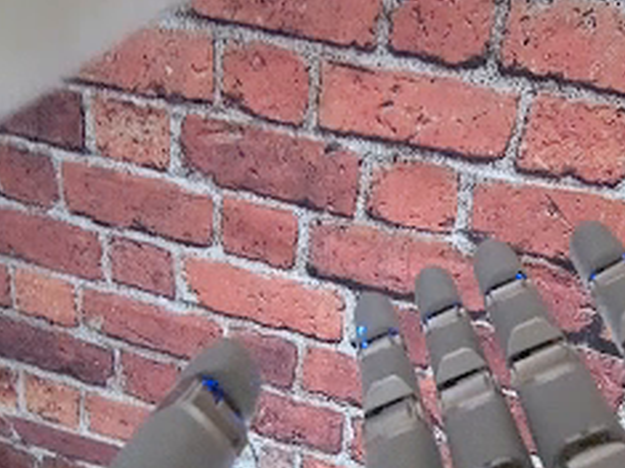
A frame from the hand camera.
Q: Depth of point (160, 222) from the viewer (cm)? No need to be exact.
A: About 68 cm
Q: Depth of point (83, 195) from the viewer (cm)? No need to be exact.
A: About 71 cm
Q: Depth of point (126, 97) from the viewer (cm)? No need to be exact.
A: About 65 cm
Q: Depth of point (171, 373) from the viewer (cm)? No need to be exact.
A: About 73 cm
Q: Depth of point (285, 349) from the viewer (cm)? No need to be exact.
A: About 66 cm
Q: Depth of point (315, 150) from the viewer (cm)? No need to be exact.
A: About 59 cm
